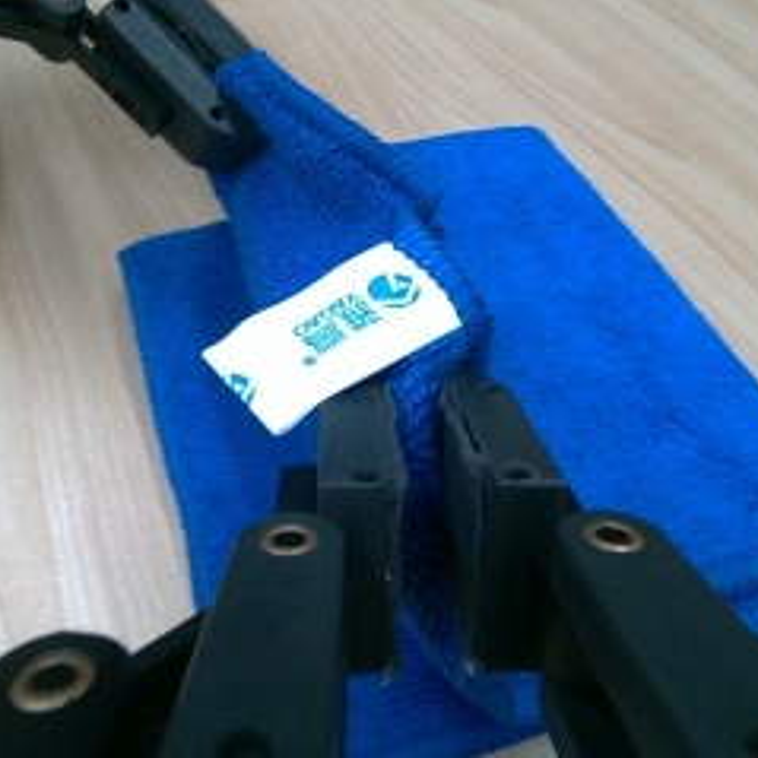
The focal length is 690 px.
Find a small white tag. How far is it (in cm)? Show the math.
Location: (375, 309)
Edges: (236, 392), (430, 277)
Apparent size = √((430 − 236)² + (392 − 277)²) = 226 px
Actual size ≈ 3.2 cm
Distance from the camera = focal length × actual size ÷ apparent size = 690 × 3.2 ÷ 226 = 9.8 cm
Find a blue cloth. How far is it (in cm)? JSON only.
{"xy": [680, 448], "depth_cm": 15.8}
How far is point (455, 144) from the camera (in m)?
0.225
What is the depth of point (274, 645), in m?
0.054
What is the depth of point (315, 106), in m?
0.138
